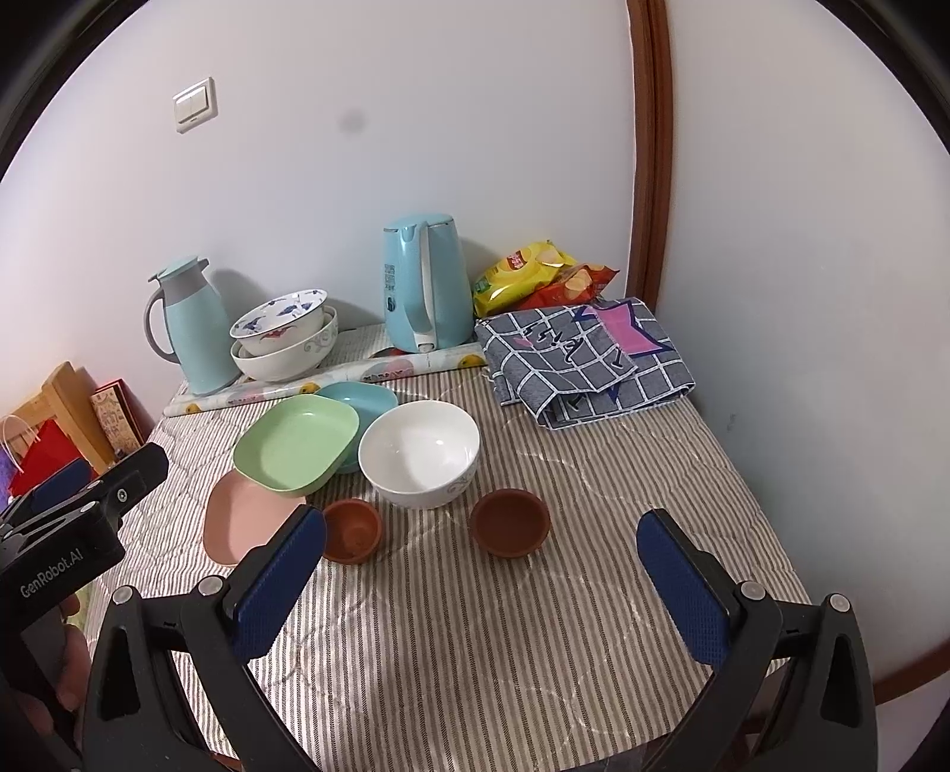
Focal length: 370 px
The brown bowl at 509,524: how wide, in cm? 7.3cm
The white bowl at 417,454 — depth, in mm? 399mm
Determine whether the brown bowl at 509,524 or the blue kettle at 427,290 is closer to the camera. the brown bowl
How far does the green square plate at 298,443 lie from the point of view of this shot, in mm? 396mm
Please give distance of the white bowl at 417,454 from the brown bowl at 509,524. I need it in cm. 13.1cm
